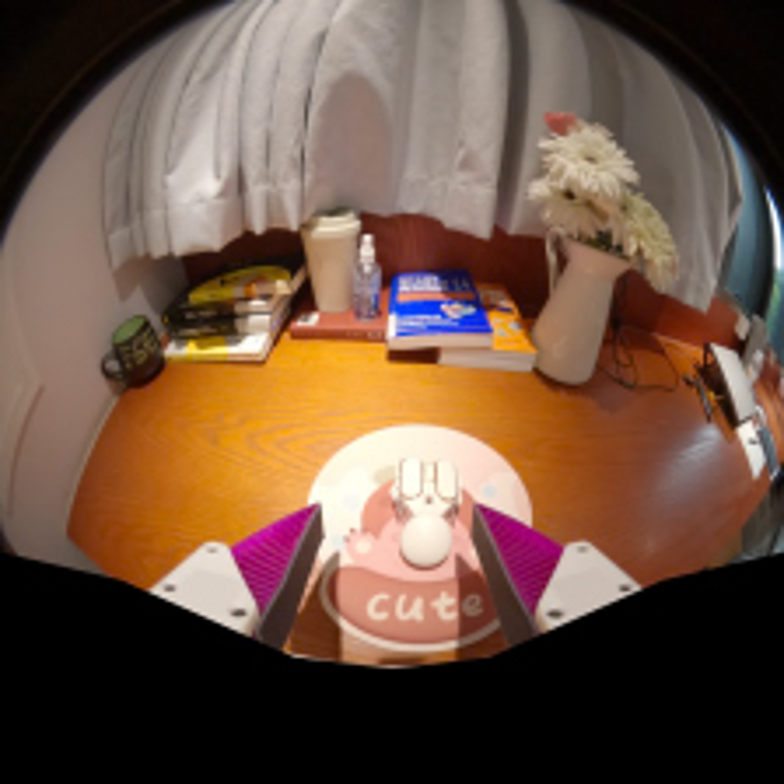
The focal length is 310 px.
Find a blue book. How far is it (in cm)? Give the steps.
Location: (425, 309)
Edges: (390, 309), (481, 309)
Apparent size = 481 − 390 = 91 px
Physical size ≈ 14.0 cm
Depth = focal length × physical size / apparent size = 310 × 14.0 / 91 = 47.7 cm
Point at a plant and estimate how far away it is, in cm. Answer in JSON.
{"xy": [586, 190], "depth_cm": 19.8}
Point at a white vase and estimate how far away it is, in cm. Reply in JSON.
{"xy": [568, 337], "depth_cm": 38.4}
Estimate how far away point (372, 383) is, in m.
0.41
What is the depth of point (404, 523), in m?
0.27
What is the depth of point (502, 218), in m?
0.40
